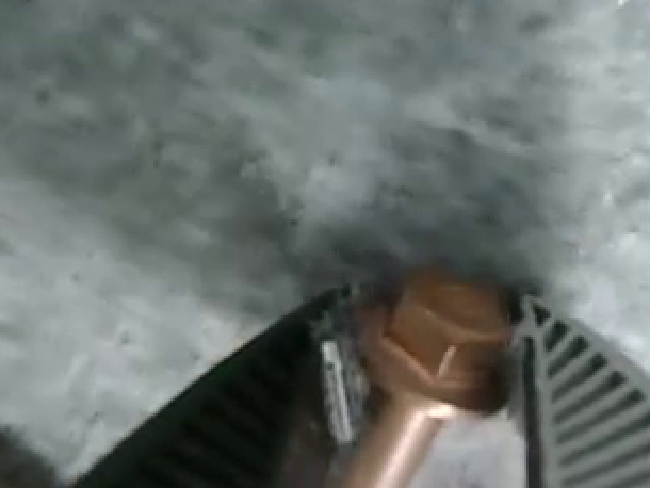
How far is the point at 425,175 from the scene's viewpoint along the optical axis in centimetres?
10.6

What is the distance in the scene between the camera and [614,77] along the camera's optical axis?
4.01 inches

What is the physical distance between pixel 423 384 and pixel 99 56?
5.0 centimetres

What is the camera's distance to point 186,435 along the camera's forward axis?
0.099 metres

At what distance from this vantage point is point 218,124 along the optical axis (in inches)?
4.09

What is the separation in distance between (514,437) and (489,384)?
1.4 centimetres

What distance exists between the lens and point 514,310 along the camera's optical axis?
0.110 m

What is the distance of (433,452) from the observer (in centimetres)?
11.9

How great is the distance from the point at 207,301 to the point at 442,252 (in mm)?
27

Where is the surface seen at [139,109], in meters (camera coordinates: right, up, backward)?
(-0.020, 0.014, -0.103)

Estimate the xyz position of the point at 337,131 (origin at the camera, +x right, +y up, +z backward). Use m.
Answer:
(0.001, 0.012, -0.104)

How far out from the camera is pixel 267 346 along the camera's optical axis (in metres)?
0.107

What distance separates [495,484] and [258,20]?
2.51 inches

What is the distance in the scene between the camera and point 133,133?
0.104 metres

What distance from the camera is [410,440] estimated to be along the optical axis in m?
0.115

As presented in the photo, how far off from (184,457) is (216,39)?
0.139 ft

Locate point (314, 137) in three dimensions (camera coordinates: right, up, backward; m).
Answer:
(-0.001, 0.012, -0.104)

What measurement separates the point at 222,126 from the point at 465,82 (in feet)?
0.087
